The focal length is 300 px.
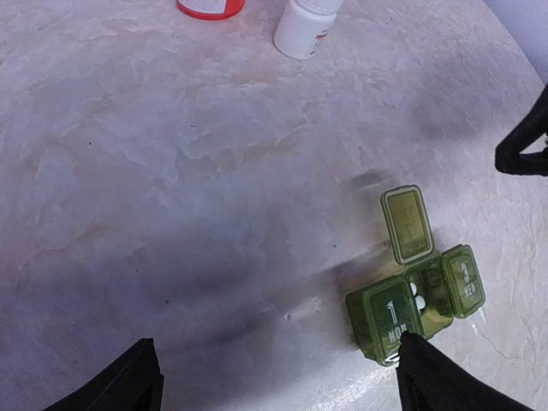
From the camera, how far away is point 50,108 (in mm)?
138

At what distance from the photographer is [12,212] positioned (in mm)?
117

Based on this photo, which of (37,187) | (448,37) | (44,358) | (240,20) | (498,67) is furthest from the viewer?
(498,67)

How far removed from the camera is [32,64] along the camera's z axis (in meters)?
0.140

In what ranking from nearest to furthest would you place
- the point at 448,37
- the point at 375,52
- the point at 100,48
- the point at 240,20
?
the point at 100,48 → the point at 240,20 → the point at 375,52 → the point at 448,37

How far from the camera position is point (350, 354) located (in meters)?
0.144

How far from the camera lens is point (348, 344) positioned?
146mm

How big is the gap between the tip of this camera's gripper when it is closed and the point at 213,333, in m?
0.048

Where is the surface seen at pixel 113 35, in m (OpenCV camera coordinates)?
(-0.109, -0.116, 0.162)

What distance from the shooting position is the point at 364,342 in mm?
136

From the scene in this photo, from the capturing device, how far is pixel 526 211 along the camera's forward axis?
0.229 m

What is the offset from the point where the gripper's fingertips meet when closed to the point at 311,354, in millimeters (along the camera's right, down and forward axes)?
(17, 24, 45)

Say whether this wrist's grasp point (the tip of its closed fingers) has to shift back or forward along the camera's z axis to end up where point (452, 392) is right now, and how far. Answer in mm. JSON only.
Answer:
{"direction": "back", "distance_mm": 37}

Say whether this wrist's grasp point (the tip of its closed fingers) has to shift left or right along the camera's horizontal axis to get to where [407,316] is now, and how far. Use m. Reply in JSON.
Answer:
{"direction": "right", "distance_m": 0.064}

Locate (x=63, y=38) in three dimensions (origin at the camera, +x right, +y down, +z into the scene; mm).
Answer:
(-147, -117, 152)

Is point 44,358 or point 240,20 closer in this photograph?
point 44,358

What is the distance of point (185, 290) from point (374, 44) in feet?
0.789

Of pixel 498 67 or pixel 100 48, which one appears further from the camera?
pixel 498 67

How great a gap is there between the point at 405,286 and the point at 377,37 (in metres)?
0.215

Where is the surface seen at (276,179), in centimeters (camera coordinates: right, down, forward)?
(0.1, -1.4, 16.2)

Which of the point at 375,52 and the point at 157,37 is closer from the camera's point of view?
the point at 157,37

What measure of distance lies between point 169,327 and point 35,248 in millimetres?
79

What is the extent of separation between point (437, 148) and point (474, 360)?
163 mm

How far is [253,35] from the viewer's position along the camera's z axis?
0.628 ft

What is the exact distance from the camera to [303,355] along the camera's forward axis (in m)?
0.138

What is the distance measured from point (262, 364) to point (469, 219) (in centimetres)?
18.0

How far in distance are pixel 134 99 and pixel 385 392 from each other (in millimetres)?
221
